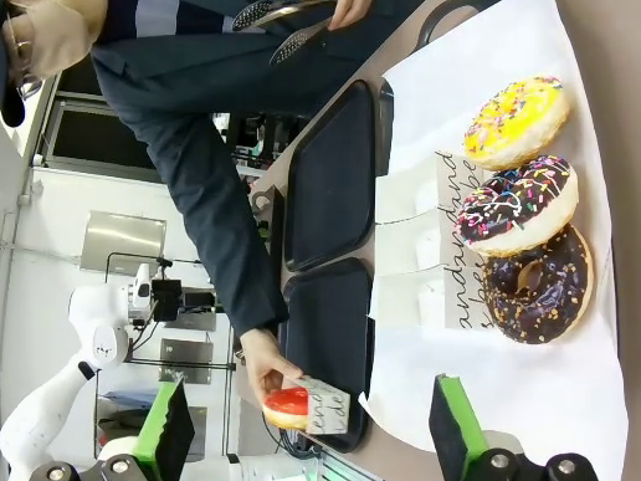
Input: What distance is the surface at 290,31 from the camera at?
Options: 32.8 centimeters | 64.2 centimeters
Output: 64.2 centimeters
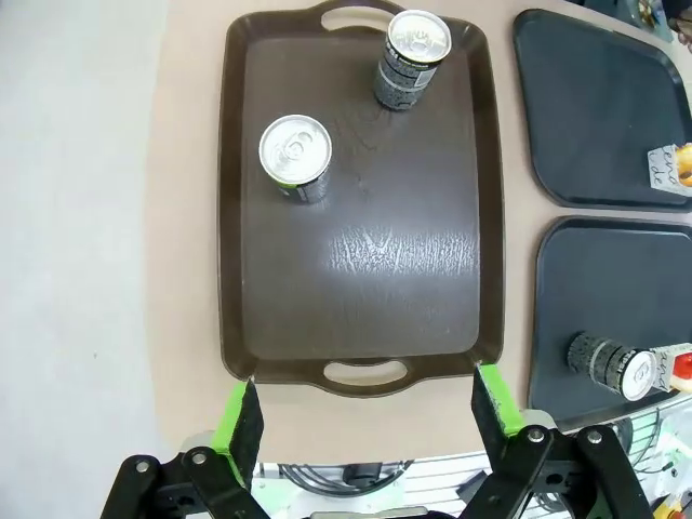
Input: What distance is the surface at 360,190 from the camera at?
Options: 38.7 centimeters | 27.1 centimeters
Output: 38.7 centimeters
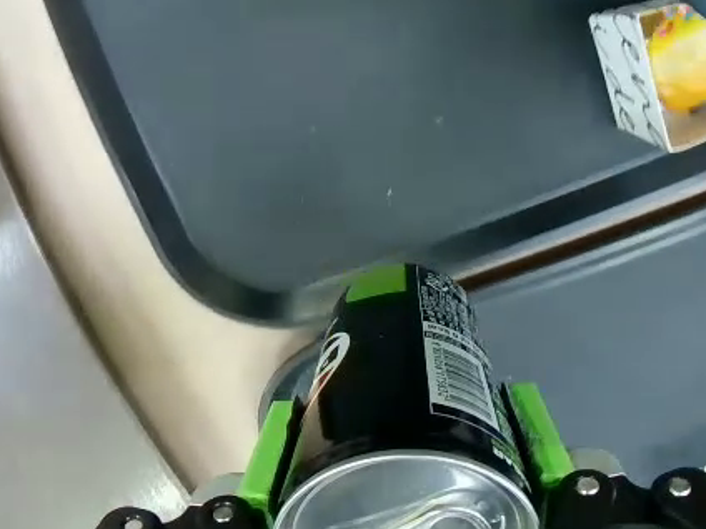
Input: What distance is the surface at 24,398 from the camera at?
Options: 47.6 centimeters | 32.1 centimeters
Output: 32.1 centimeters
